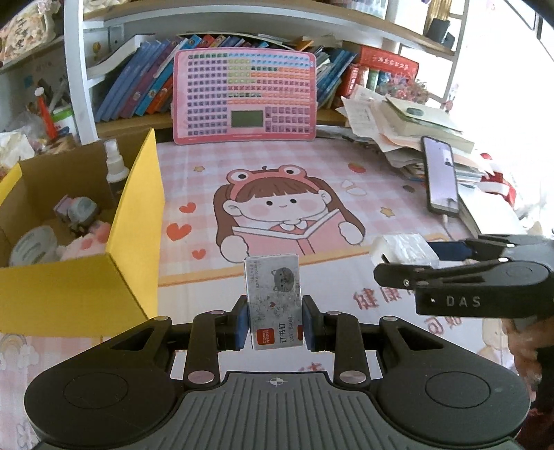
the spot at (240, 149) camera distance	19.6 inches.
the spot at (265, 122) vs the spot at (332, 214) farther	The spot at (265, 122).
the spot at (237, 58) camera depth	17.7 inches.
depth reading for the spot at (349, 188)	17.2 inches.
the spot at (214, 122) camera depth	19.4 inches.
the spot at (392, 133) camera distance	17.9 inches.
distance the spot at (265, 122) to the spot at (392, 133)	10.6 inches.
